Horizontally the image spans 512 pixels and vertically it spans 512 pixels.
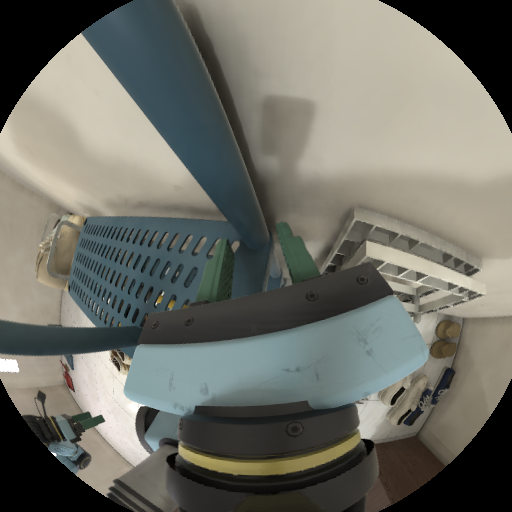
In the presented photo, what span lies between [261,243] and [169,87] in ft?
0.480

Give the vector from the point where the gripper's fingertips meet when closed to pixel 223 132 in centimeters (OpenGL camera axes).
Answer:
(-1.1, 3.3, 9.9)

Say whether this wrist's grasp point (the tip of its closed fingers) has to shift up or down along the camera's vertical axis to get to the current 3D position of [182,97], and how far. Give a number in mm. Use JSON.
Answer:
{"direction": "up", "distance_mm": 33}

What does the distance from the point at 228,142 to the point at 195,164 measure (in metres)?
0.016

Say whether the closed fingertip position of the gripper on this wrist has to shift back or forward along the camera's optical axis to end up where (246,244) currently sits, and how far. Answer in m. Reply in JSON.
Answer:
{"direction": "forward", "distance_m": 0.024}

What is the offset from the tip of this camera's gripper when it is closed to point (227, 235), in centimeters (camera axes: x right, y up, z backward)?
(-3.1, 0.9, -3.8)

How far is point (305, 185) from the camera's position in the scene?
0.372ft

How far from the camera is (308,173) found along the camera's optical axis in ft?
0.328

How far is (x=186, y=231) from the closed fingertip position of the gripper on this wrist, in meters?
0.102

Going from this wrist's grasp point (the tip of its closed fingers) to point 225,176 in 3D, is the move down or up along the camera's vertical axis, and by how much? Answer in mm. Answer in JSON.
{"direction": "up", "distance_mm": 22}

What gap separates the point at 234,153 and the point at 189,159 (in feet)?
0.066

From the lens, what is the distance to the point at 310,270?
0.086 m

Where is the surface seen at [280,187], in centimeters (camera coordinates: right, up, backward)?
(1.9, 5.4, -12.6)

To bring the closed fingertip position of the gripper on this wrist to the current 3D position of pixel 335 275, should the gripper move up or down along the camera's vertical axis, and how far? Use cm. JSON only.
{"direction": "down", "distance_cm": 2.2}

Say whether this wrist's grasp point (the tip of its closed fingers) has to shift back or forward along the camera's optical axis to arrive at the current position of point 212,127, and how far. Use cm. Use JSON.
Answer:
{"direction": "back", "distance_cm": 10.4}

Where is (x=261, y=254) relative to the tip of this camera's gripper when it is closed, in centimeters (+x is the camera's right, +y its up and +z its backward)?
(0.7, -1.3, -2.5)

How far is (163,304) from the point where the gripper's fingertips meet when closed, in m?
0.139

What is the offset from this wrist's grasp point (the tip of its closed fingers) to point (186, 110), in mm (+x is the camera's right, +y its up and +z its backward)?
(-20, 31, 115)

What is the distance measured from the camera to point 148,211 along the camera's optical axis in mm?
294

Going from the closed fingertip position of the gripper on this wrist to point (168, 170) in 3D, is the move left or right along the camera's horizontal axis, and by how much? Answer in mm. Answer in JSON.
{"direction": "left", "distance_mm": 83}
